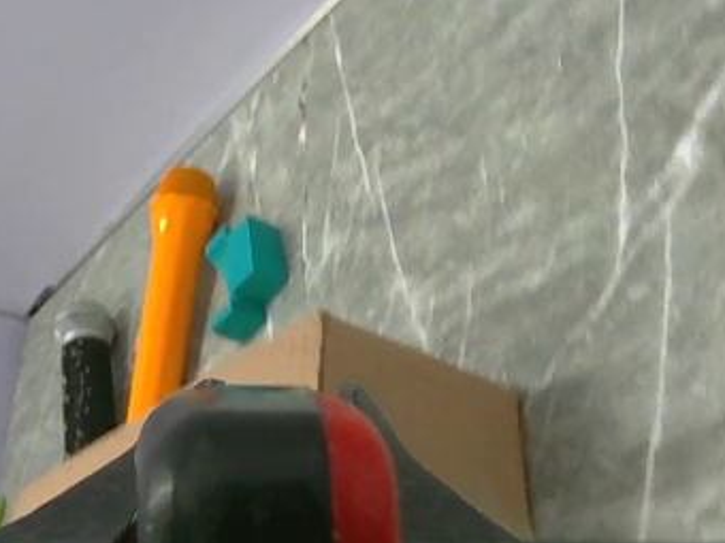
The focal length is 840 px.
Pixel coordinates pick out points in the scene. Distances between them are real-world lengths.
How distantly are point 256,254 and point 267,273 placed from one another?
14 mm

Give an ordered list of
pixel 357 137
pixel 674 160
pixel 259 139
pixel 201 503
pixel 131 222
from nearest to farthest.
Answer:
pixel 201 503 < pixel 674 160 < pixel 357 137 < pixel 259 139 < pixel 131 222

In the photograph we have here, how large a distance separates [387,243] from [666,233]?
0.164 meters

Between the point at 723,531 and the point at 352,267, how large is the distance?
0.247 meters

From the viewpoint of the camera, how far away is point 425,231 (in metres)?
0.424

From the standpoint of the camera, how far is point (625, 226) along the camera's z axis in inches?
12.95

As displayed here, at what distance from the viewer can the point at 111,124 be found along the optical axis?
28.45 inches

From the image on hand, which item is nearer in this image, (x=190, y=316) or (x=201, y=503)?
(x=201, y=503)

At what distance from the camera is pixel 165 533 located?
67 millimetres

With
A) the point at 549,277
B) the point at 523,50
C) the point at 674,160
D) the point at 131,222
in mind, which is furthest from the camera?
the point at 131,222

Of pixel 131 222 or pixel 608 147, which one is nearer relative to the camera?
pixel 608 147

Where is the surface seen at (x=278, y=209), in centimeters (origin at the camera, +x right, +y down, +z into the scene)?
(-5.6, -4.1, 55.2)

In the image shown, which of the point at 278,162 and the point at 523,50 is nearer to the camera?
the point at 523,50

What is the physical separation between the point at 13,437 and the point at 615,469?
697 millimetres

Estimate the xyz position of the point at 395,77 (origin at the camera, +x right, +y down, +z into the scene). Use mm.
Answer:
(19, -113, 496)

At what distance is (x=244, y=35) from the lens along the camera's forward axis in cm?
65.4

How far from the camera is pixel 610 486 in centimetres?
29.3

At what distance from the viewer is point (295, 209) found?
1.751 feet

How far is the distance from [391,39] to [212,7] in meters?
0.180

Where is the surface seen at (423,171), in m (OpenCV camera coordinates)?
(0.031, -0.052, 0.444)

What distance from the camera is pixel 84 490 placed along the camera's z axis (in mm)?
95

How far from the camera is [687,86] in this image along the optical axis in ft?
1.085

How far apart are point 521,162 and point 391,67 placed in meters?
0.148
